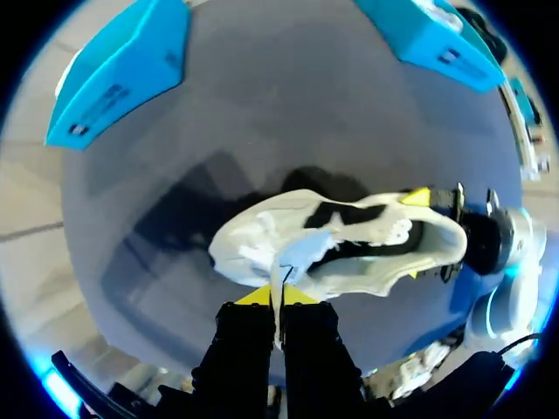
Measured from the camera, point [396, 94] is twenty-one centimetres away.
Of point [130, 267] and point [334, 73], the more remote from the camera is point [130, 267].
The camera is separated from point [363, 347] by twenty-six centimetres.
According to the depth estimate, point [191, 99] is twenty-three centimetres from the camera.
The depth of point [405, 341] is twenty-six centimetres.
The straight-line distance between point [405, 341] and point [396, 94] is forty-nine centimetres.
